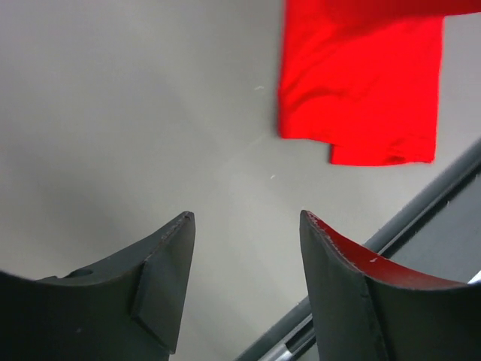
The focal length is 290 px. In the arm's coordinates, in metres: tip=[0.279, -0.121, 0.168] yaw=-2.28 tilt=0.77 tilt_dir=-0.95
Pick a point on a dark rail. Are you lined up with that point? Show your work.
Dark rail: at (422, 209)
Spot straight below the gripper: (214, 181)
Gap right in the picture ≈ 0.268 m
Gap up in the picture ≈ -0.047 m
Picture right, in the arm's axes = (cos(yaw), sin(yaw)) = (cos(-2.28), sin(-2.28)) = (-0.651, -0.759)
Picture up, in the arm's axes = (-sin(yaw), cos(yaw)) = (0.759, -0.651)
Move = gap right × picture right + gap up × picture up = 0.268 × (-0.651, -0.759) + (-0.047) × (0.759, -0.651) = (-0.210, -0.173) m
Target = tip + move = (0.279, -0.121) + (-0.210, -0.173) = (0.069, -0.294) m
Distance to move = √((-0.210)² + (-0.173)²) = 0.272 m
Lined up (within 0.02 m)? 0.272 ≥ 0.02, so no
